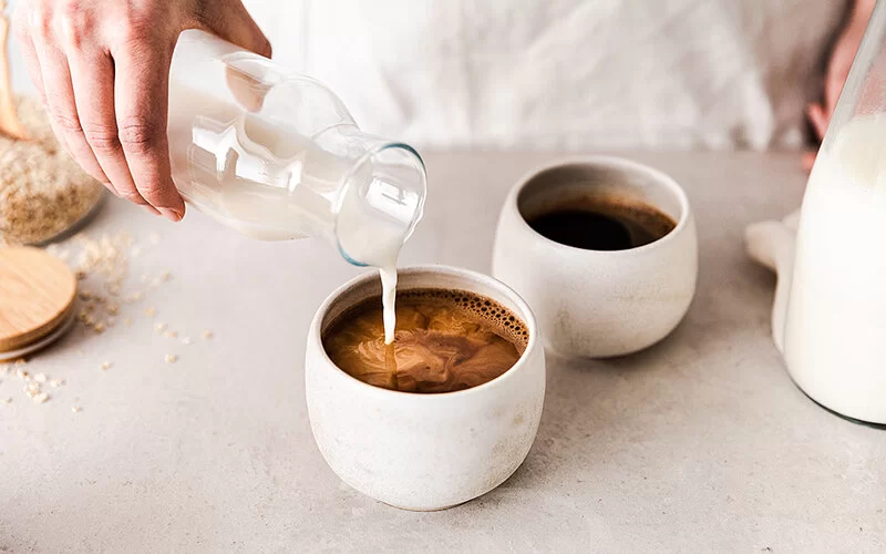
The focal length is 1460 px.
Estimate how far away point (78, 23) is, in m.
0.568
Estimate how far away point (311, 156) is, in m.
0.553
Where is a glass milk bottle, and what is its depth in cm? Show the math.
Pixel: (286, 154)
Edges: (171, 83), (410, 234)
Size in pixels = sqrt((410 - 171)^2 + (234 - 83)^2) = 283 px
Real size ≈ 11.1 cm
Depth = focal length * real size / size in pixels = 1460 * 11.1 / 283 = 57.3 cm
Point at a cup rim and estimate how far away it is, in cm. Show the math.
Pixel: (426, 270)
Edges: (311, 335), (537, 328)
Size in pixels = sqrt((537 - 311)^2 + (335 - 328)^2) = 226 px
Real size ≈ 9.1 cm
Depth = focal length * real size / size in pixels = 1460 * 9.1 / 226 = 58.8 cm
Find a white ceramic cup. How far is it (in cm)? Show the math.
Pixel: (424, 423)
Edges: (309, 406), (539, 412)
Size in pixels = sqrt((539 - 309)^2 + (412 - 406)^2) = 230 px
Real size ≈ 8.8 cm
Depth = focal length * real size / size in pixels = 1460 * 8.8 / 230 = 55.9 cm
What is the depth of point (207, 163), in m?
0.576
